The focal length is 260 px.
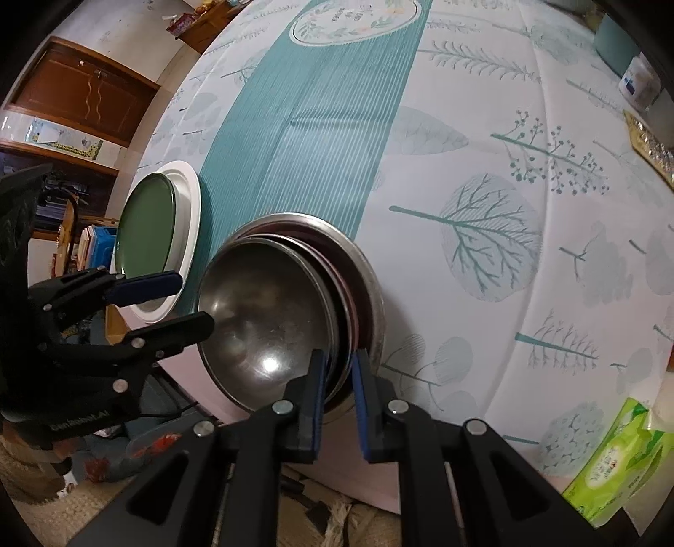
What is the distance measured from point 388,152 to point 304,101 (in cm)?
12.2

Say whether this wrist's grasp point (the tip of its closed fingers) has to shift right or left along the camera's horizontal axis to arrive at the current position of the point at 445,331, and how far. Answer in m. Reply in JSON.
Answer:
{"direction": "right", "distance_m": 0.076}

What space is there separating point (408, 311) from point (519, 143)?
0.177m

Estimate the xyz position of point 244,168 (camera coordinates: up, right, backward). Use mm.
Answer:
(131, -102, -244)

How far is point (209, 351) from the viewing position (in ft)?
0.532

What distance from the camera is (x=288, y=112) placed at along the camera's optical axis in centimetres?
22.9

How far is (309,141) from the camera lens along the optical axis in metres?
0.218

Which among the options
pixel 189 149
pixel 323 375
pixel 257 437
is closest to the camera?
pixel 257 437

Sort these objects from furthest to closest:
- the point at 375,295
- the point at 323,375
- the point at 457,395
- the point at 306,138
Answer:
the point at 306,138
the point at 457,395
the point at 375,295
the point at 323,375

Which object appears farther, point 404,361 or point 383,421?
point 404,361

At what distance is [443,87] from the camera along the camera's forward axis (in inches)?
6.85

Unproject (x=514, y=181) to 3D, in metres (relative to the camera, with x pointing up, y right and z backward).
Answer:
(0.086, 0.139, -0.157)

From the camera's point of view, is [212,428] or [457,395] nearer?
[212,428]

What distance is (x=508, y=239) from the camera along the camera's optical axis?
6.28 inches

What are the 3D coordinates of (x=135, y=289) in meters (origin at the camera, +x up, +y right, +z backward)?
(0.000, -0.137, -0.135)

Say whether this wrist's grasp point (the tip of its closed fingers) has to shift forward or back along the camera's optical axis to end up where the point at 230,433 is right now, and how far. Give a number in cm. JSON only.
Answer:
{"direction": "back", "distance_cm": 6.4}

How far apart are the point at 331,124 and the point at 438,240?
0.492ft

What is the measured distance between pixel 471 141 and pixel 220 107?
32.9 centimetres

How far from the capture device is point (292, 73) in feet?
0.757

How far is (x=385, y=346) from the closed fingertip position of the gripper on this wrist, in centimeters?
7.0

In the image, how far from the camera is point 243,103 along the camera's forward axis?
25.5 cm

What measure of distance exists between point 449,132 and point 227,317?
22.7 centimetres

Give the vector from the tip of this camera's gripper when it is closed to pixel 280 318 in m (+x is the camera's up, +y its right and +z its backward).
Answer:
(0.020, -0.036, -0.020)

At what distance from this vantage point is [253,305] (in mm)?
154

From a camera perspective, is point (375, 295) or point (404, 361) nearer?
point (375, 295)

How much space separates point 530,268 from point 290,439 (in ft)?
0.621

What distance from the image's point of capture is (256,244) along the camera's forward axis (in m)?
0.142
